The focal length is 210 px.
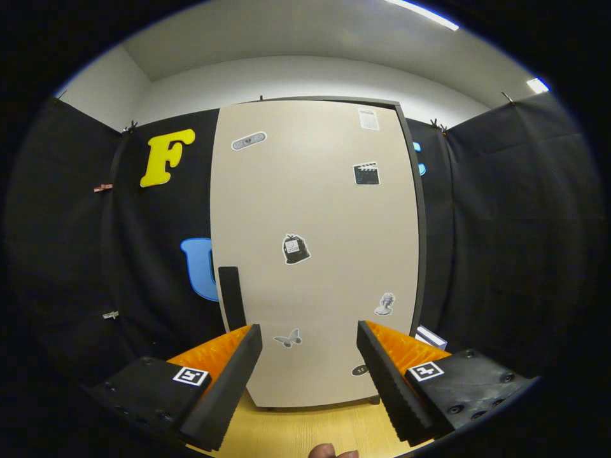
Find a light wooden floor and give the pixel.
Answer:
[302,429]

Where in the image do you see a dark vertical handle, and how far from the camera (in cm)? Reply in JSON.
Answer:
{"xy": [231, 296], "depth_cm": 29.8}

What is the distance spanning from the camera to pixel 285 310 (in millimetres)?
315

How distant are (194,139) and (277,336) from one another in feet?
2.933

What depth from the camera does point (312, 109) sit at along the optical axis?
32.7 cm

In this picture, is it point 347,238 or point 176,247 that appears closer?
point 347,238

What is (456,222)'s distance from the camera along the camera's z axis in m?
0.909

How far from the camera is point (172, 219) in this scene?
0.716 metres

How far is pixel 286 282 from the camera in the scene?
0.316m

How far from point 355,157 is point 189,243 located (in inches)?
26.77

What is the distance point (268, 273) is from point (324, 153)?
0.241 meters

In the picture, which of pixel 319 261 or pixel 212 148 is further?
pixel 212 148

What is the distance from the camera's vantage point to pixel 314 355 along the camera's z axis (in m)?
0.317

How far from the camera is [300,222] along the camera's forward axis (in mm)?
321

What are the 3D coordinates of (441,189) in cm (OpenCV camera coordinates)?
(71.0, -24.4, 91.4)

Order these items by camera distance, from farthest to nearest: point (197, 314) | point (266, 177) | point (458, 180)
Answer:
point (458, 180) → point (197, 314) → point (266, 177)

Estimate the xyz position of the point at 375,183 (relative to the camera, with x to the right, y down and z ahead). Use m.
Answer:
(0.118, -0.089, 0.333)

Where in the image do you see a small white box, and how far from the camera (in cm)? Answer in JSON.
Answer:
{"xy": [431, 336], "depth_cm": 47.8}

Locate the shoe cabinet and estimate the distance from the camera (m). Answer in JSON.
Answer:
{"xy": [315, 210], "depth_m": 0.324}

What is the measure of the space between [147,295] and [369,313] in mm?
887

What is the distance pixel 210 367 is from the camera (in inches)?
2.99
